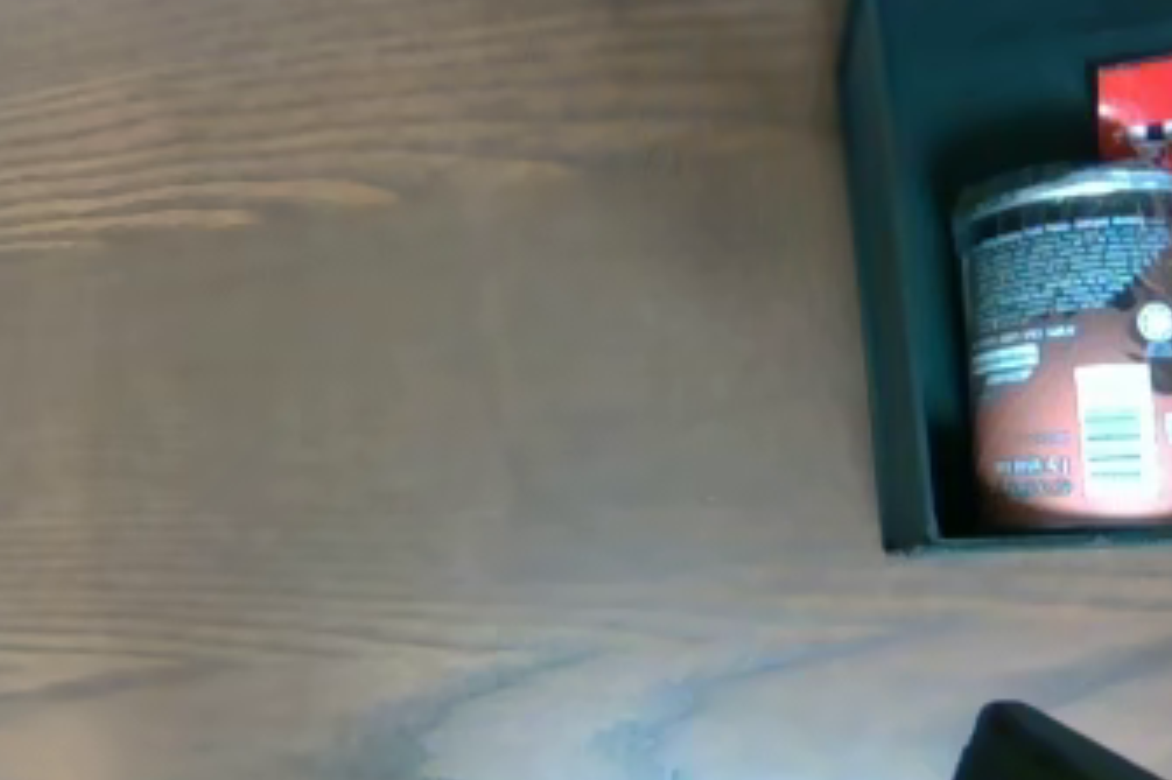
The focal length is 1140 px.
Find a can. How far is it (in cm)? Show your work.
Location: (1086, 351)
Edge pixels: (1076, 167), (1103, 526)
Span in pixels = sqrt((1103 - 1076)^2 + (526 - 167)^2) = 360 px
Physical span: about 10.2 cm
Distance from the camera = focal length * physical span / span in pixels = 1140 * 10.2 / 360 = 32.3 cm
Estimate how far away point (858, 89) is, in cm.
37.8
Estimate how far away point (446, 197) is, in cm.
46.0
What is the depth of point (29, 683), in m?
0.473
